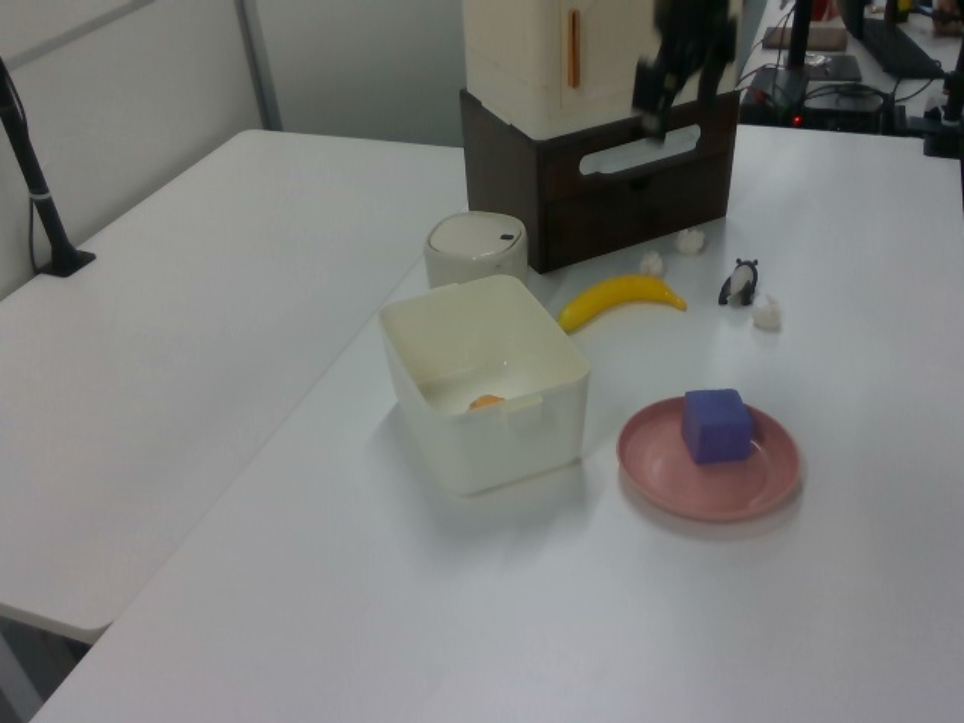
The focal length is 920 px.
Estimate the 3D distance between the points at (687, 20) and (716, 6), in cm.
2.9
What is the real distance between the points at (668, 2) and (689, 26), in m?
0.03
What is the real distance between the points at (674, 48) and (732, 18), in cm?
9.6
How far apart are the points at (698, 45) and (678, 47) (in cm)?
3.6
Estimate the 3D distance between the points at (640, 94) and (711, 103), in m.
0.12
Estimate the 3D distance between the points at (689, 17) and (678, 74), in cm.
6.4
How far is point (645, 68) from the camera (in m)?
0.93
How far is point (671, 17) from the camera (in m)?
0.91
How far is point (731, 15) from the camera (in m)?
0.97
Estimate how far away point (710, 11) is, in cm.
89.6
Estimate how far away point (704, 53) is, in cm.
96.8
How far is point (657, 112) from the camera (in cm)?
96.8
